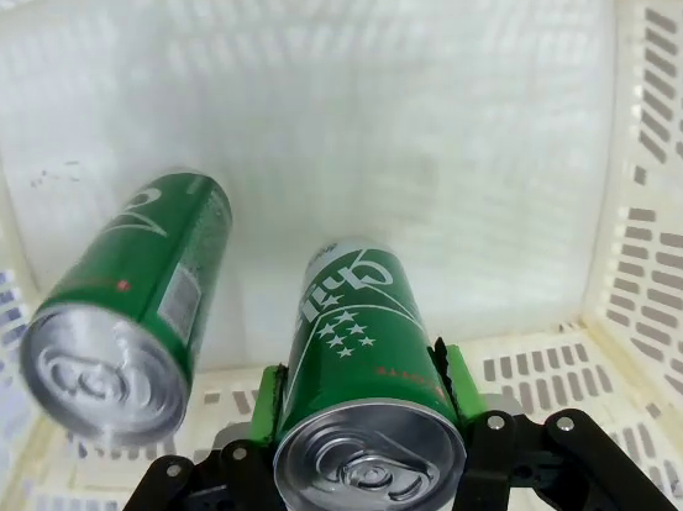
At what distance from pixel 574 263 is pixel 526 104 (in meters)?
0.112

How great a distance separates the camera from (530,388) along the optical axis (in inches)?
9.48

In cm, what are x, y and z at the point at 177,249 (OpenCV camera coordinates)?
(-5.5, -0.2, 14.3)

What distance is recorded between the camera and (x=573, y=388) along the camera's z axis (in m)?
0.235

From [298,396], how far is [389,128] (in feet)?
0.494

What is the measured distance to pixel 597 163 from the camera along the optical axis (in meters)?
0.237

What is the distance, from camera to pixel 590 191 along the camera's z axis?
0.805 feet

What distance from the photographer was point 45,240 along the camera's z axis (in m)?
0.224

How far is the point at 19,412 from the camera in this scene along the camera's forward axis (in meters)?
0.199

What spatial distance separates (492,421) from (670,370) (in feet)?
0.569

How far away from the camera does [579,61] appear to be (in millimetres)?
210

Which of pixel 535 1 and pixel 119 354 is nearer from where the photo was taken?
pixel 119 354

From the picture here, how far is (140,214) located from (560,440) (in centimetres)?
15.2

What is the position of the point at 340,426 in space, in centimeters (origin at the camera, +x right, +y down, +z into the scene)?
(0.0, 4.2, 10.4)

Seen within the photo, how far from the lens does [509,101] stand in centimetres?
21.8

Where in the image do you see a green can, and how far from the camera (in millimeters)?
[363, 352], 122 millimeters

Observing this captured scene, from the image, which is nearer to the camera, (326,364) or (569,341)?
(326,364)

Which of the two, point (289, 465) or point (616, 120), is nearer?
point (289, 465)
